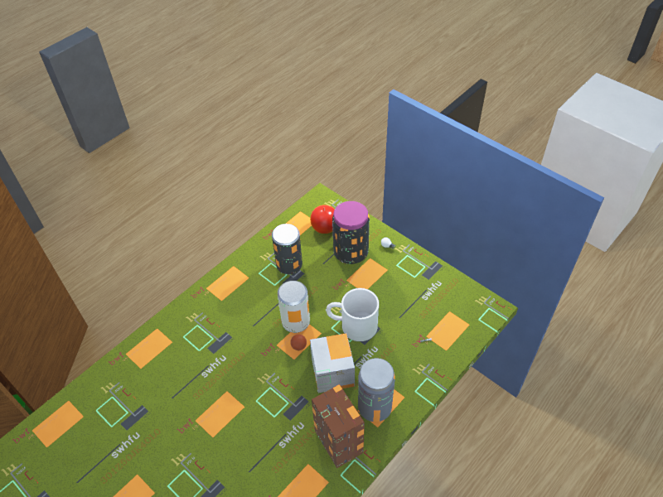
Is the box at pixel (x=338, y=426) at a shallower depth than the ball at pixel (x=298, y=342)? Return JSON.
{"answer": true}
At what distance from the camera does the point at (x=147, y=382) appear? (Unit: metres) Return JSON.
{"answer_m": 1.44}
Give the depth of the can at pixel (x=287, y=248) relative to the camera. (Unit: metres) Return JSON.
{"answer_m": 1.53}
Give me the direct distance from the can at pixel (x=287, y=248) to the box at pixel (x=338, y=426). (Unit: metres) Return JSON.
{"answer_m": 0.48}
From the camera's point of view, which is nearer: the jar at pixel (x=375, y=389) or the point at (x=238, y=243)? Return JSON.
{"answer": "jar at pixel (x=375, y=389)"}
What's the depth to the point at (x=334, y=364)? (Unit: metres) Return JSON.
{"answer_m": 1.36}
